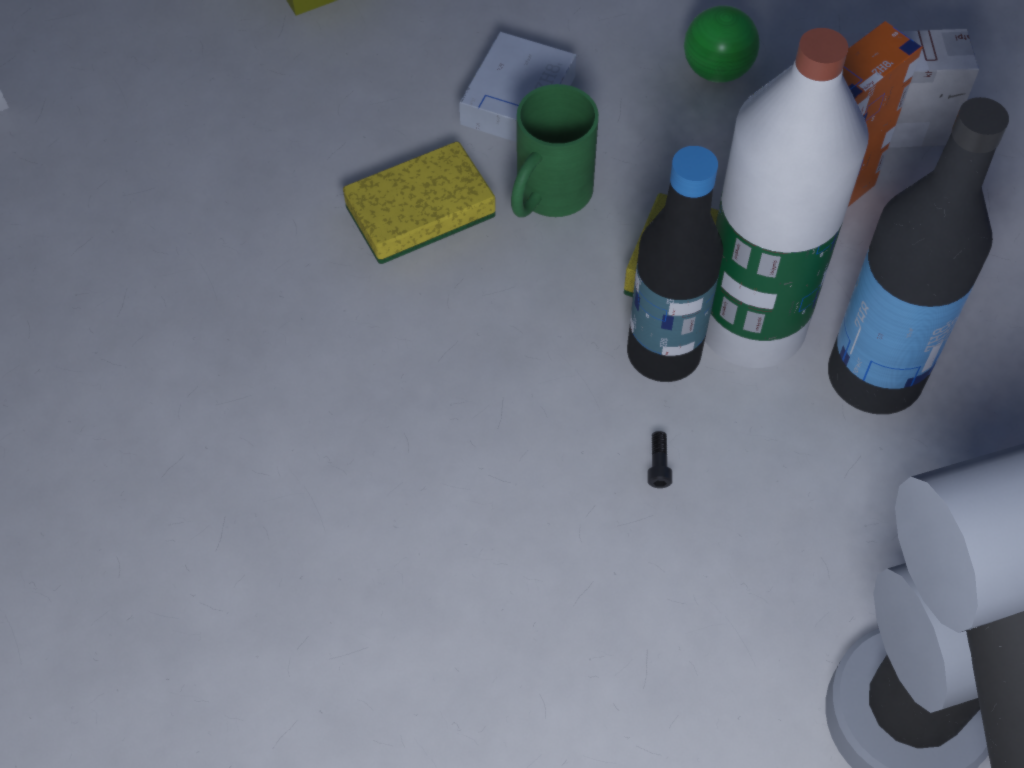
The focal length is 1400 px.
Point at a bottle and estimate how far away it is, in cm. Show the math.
Pixel: (919, 271)
Edge pixels: (875, 230), (976, 278)
Size in the image = sqrt((976 - 875)^2 + (278 - 230)^2) = 112 px
Actual size ≈ 7.5 cm
Distance from the camera = focal length * actual size / size in the image = 1400 * 7.5 / 112 = 93.8 cm
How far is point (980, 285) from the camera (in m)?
1.15
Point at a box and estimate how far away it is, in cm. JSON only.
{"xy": [511, 82], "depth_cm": 122.7}
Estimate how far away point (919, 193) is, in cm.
91.3
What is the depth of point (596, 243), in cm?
117.3
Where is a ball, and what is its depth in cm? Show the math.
Pixel: (721, 44)
Edge pixels: (704, 78), (738, 9)
Size in the image = sqrt((738 - 704)^2 + (78 - 9)^2) = 77 px
Actual size ≈ 6.5 cm
Distance from the camera = focal length * actual size / size in the image = 1400 * 6.5 / 77 = 118.2 cm
